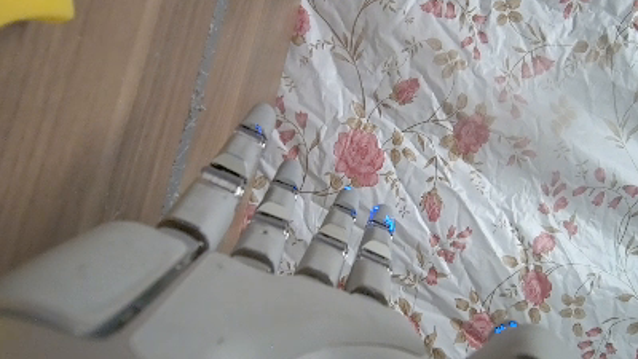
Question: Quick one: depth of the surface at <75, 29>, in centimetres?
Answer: approx. 15.8 cm

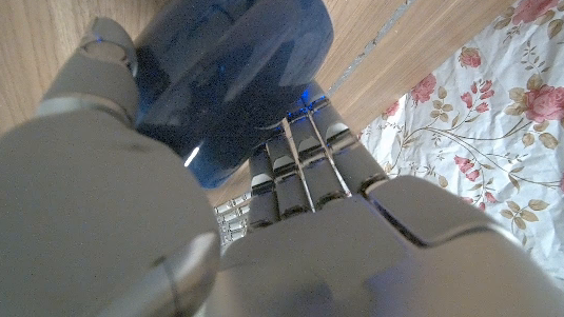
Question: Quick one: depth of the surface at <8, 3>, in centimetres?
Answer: approx. 16.7 cm

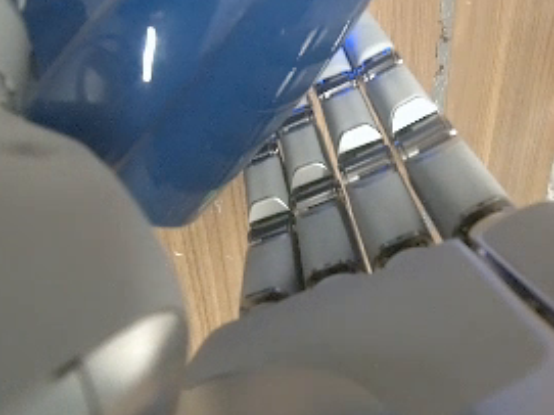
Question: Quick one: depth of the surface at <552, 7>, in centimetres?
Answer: approx. 43.0 cm

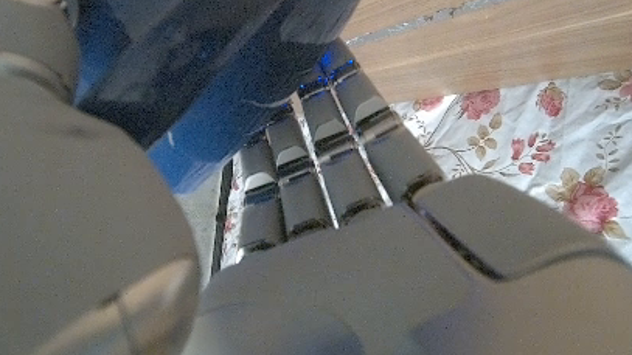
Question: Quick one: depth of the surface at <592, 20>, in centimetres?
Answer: approx. 35.8 cm

